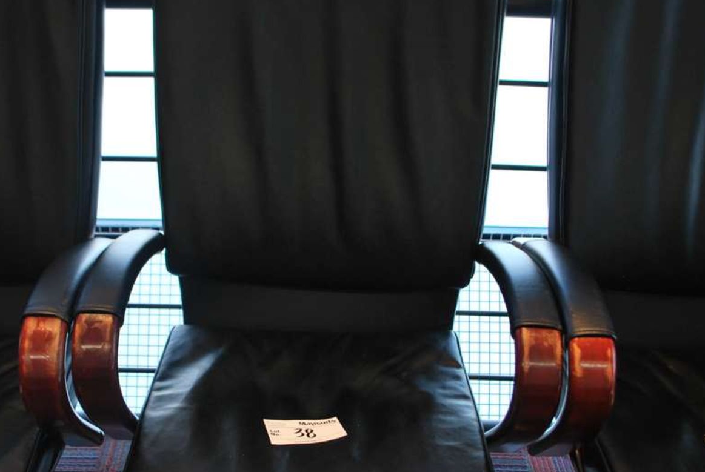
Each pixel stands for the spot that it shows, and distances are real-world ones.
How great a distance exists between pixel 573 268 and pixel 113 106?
2.18 m

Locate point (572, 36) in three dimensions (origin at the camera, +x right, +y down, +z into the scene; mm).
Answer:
(333, -304, 1222)

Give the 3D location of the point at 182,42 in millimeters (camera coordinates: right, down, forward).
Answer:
(-265, -301, 1186)

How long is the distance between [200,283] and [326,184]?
0.99 ft

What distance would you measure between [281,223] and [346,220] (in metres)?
0.11

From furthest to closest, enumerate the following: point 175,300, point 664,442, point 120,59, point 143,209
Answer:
point 143,209, point 120,59, point 175,300, point 664,442

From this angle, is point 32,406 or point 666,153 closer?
point 32,406

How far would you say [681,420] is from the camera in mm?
1127

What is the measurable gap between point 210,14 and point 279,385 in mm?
584

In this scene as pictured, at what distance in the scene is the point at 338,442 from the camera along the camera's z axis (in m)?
1.02

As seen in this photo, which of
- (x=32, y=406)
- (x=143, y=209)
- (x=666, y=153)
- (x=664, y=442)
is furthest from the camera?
(x=143, y=209)

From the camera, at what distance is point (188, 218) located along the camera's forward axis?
1230mm

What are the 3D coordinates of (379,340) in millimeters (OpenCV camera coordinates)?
(45, 178, 1297)

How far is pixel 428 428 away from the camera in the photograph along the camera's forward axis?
3.45 feet

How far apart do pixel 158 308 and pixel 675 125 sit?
1.20 meters

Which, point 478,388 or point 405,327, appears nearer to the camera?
point 405,327

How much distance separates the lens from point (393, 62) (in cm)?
123

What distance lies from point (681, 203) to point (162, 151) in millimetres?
844

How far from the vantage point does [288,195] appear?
1249 mm

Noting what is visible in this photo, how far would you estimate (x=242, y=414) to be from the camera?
3.50ft

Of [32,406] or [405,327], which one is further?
[405,327]

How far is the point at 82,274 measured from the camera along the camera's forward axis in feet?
3.24

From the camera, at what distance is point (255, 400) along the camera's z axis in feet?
3.62
